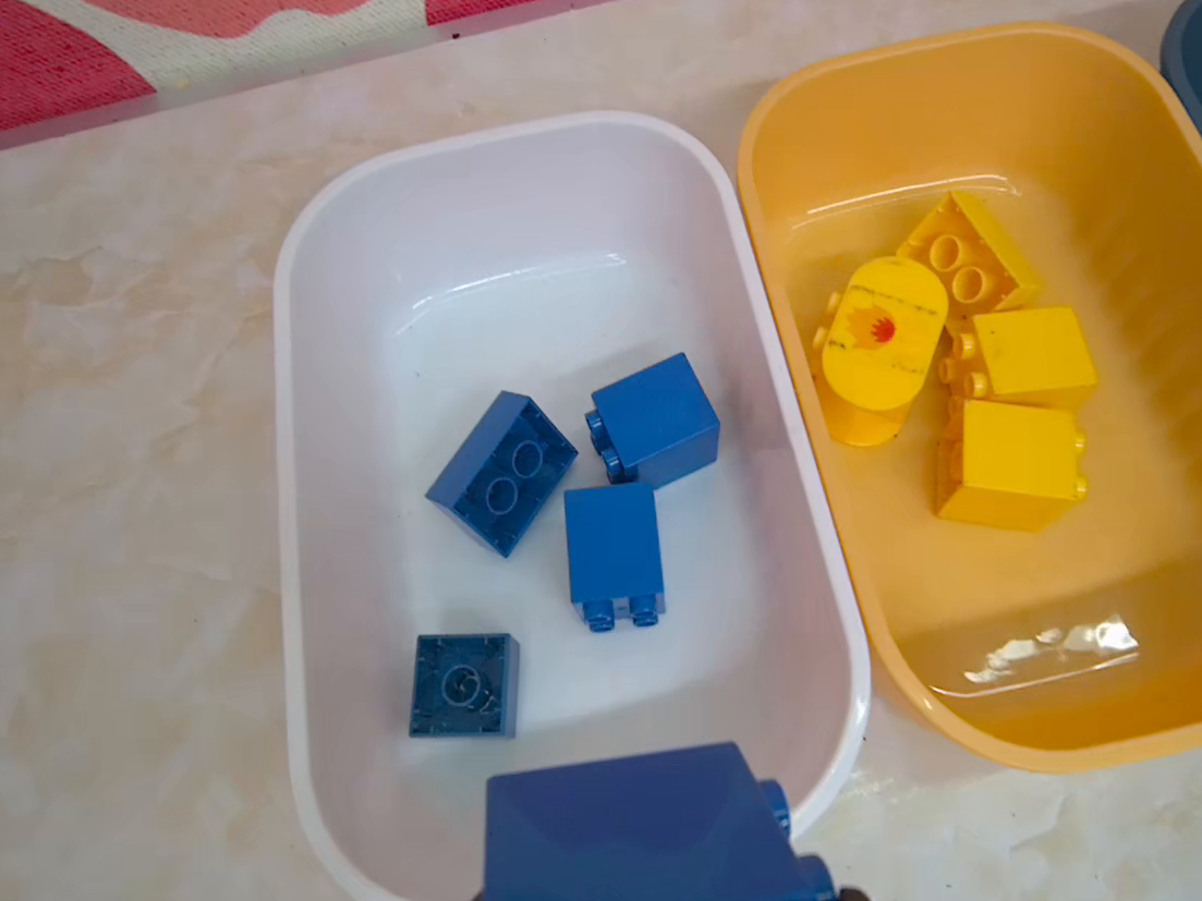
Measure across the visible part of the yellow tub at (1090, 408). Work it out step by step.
Physical span ≈ 24.5 cm
Endpoints: (977, 30), (1191, 746)
Span in pixels = √((1191 − 977)² + (746 − 30)²) = 747 px
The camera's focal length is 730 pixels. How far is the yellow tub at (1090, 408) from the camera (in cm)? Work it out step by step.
Depth = focal length × physical span ÷ span in pixels = 730 × 24.5 ÷ 747 = 23.9 cm
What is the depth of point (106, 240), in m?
0.345
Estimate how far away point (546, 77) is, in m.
0.368
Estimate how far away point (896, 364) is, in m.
0.270
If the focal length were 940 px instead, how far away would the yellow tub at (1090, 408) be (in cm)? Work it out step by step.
Depth = focal length × physical span ÷ span in pixels = 940 × 24.5 ÷ 747 = 30.8 cm
